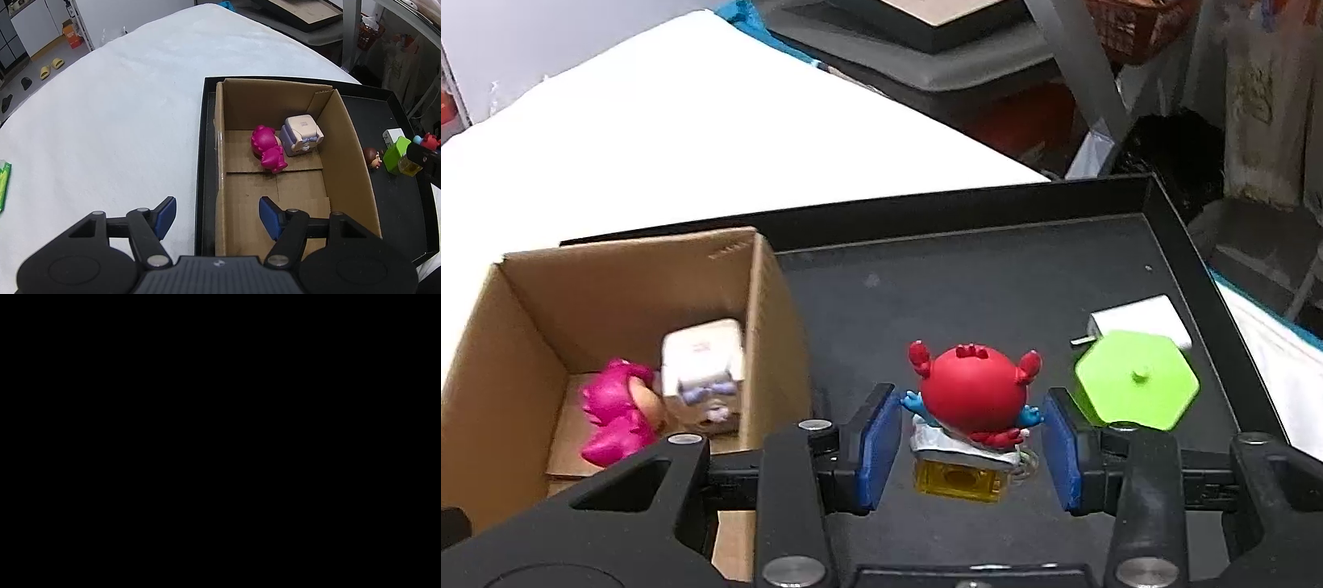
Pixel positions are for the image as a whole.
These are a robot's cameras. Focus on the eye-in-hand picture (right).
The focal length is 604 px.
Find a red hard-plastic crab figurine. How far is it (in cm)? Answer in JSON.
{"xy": [974, 388], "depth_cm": 12.0}
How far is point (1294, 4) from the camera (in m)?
0.519
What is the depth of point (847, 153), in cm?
45.3
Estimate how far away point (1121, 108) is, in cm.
70.9
